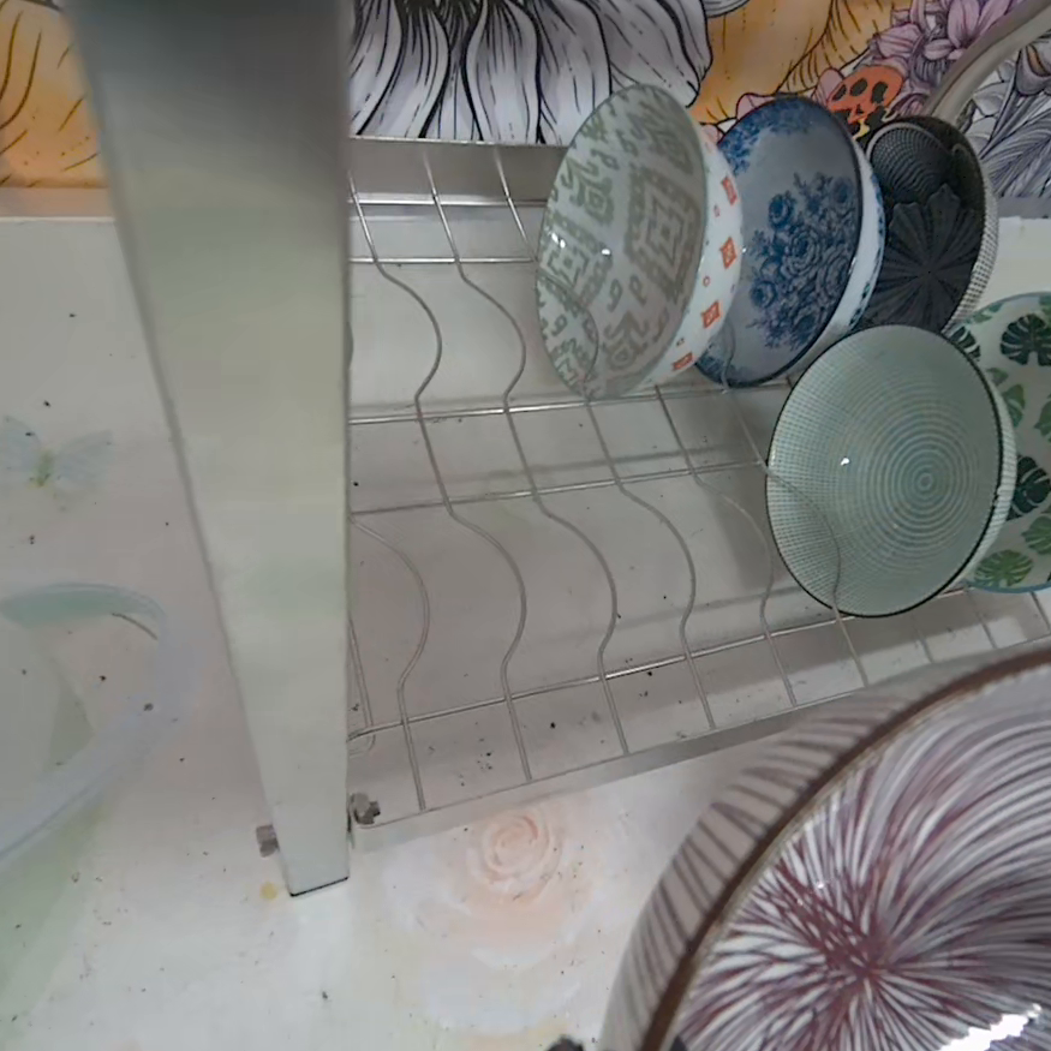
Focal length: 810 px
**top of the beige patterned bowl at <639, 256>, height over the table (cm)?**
13 cm.

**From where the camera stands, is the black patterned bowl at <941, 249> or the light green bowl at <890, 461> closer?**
The light green bowl.

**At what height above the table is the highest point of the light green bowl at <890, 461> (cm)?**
12 cm.

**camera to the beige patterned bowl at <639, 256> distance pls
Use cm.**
36 cm.

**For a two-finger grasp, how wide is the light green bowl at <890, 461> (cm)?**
11 cm.

